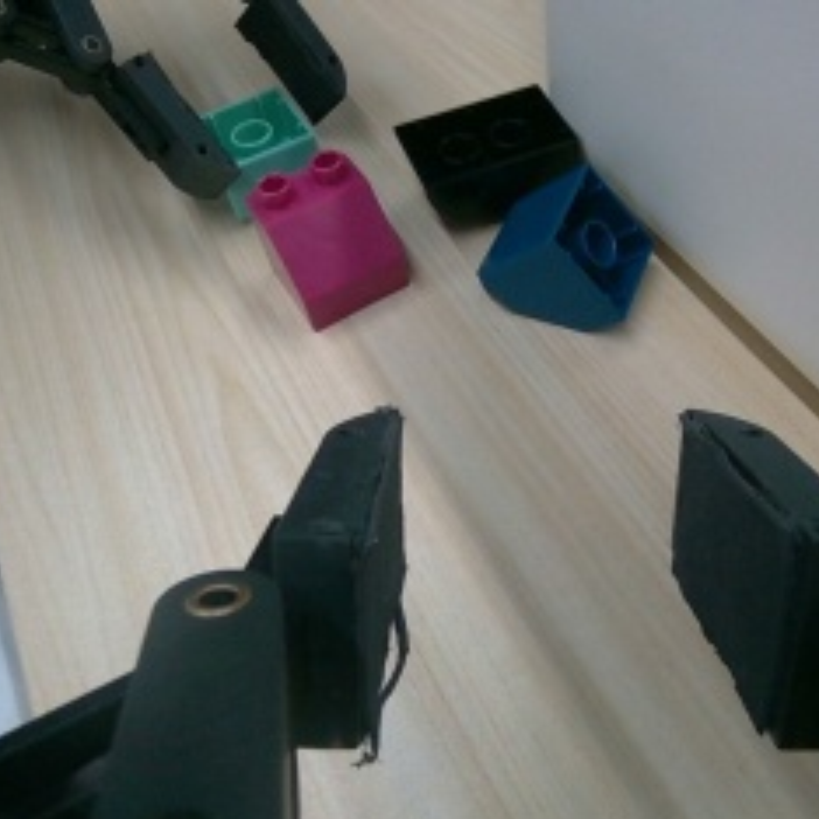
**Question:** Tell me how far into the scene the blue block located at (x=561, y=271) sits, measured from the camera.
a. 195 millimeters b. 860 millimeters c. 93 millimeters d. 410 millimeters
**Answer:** a.

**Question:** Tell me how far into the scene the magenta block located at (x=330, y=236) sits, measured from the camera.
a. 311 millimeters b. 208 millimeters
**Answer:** b.

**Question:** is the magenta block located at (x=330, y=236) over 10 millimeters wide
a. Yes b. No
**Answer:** a.

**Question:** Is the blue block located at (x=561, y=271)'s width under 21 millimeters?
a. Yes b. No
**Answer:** b.

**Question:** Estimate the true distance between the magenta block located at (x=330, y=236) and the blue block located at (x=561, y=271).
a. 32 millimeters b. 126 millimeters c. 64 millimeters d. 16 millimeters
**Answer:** c.

